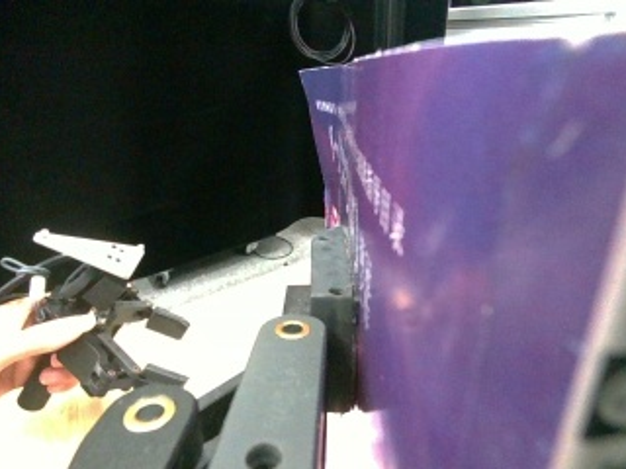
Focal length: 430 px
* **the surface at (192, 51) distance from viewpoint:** 1.3 m
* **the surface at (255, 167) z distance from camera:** 1.6 m
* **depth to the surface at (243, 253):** 1.9 m
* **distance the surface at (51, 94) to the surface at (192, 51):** 0.4 m
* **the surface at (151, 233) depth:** 1.5 m
